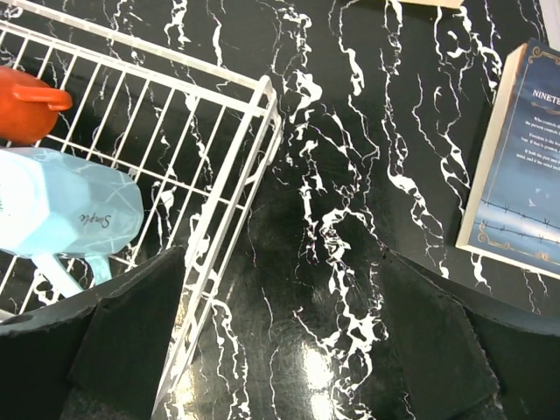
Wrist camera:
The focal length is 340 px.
- Give the coordinates of the light blue cup relative to where the fingertips meet when the gripper is closed, in centimetres, camera axes x forward, y right, z up.
= (6.9, -13.6, 2.4)
- The orange mug's position minus the fingertip position, in camera axes x forward, y right, z up, units of centimetres: what is it?
= (14.5, -21.8, 11.4)
